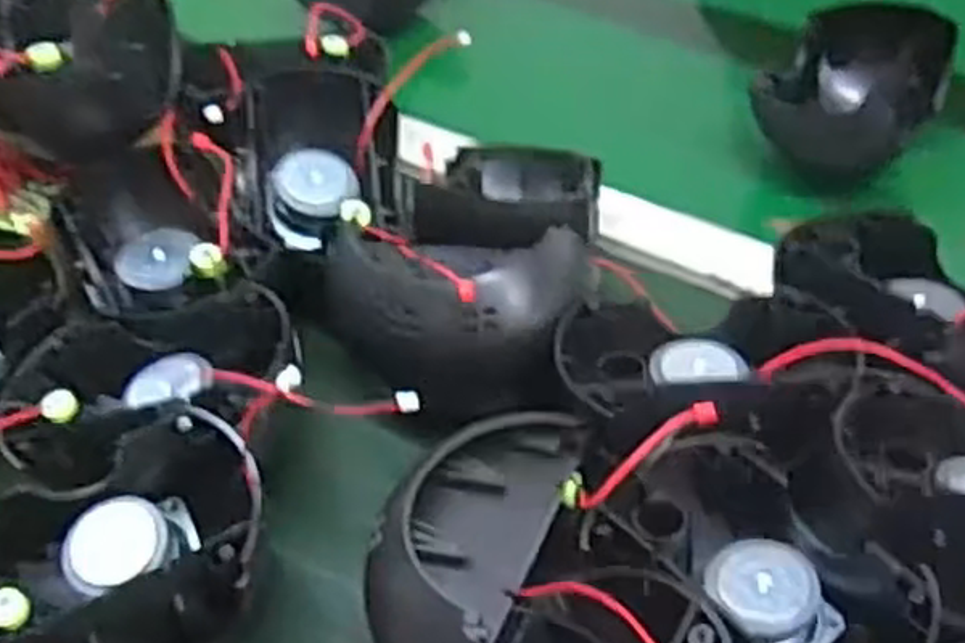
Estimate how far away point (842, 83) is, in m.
0.605
